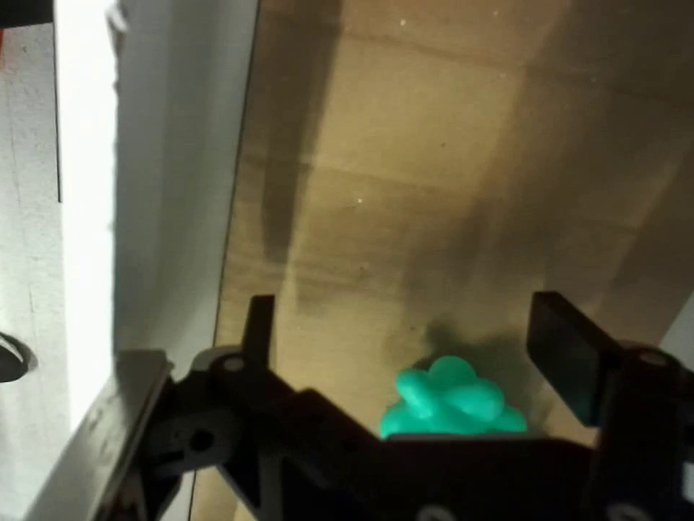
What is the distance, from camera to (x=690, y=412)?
0.116 meters

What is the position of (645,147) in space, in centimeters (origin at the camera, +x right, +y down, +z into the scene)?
(8.8, -3.3, 16.3)

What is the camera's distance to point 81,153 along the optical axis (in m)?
0.094

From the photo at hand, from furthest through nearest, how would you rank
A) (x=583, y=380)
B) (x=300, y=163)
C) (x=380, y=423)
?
(x=380, y=423), (x=300, y=163), (x=583, y=380)

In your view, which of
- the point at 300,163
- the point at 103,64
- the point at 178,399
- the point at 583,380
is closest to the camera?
the point at 103,64

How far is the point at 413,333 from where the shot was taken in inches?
7.82

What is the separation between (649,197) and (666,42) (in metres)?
0.045

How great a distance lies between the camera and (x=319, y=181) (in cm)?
17.0

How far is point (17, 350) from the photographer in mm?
926

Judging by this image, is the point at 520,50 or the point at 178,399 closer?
the point at 178,399

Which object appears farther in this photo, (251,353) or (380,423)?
(380,423)

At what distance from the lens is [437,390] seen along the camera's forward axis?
0.188 meters

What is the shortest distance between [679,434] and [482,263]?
0.095 m

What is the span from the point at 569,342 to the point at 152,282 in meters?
0.109

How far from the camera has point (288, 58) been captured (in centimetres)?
15.2

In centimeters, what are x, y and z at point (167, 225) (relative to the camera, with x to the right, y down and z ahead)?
(-4.4, -0.9, 12.6)

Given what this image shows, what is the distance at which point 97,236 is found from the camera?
0.337ft

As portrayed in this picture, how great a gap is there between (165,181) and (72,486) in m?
0.065

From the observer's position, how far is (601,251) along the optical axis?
0.589 ft

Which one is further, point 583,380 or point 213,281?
point 213,281

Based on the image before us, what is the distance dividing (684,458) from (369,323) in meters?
0.118

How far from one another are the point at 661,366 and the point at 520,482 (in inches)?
2.10

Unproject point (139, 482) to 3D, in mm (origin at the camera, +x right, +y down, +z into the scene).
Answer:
(-33, 35, 83)
